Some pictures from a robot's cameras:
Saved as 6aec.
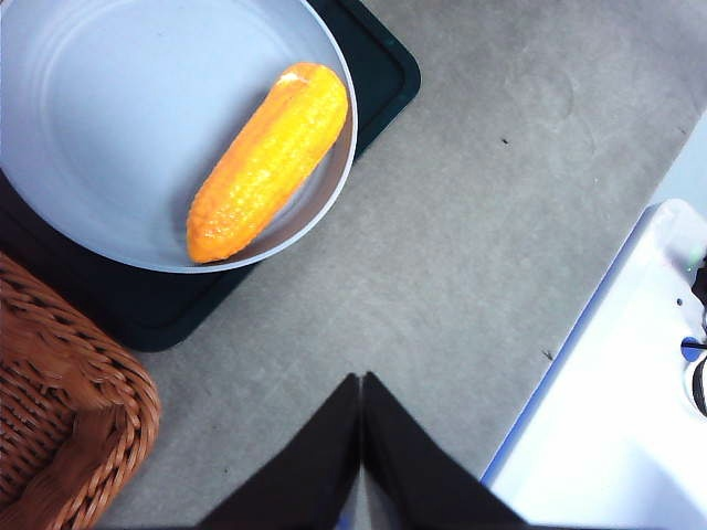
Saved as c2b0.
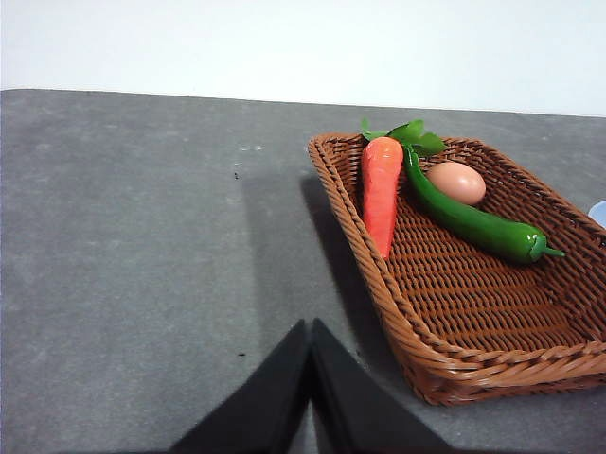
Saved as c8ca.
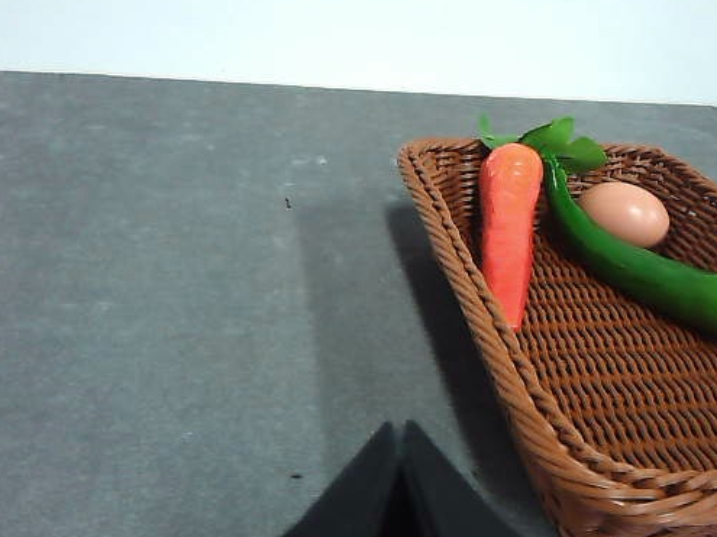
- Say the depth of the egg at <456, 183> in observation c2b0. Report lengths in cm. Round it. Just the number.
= 41
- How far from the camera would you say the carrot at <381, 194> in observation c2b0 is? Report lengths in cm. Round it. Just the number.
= 37
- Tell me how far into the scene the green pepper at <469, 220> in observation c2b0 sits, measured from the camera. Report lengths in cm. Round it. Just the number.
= 37
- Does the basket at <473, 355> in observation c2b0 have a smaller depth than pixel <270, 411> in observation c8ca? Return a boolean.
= True
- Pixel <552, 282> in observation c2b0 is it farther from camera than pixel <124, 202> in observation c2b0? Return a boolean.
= False
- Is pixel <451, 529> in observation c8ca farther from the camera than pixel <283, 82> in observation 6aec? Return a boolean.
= False
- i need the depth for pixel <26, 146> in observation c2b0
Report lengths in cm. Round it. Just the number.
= 48
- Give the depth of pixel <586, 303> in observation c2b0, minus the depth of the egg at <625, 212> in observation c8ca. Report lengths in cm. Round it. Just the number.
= -10
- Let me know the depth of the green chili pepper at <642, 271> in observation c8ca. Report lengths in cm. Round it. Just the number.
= 36
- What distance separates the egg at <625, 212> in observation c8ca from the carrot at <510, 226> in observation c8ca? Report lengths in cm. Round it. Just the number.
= 9
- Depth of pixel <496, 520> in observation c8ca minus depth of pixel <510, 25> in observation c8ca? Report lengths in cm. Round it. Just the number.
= -62
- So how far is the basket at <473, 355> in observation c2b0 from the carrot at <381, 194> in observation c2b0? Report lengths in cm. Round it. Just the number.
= 19
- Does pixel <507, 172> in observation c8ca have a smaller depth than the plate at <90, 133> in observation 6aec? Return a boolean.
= False
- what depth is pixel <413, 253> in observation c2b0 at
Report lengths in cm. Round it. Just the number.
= 36
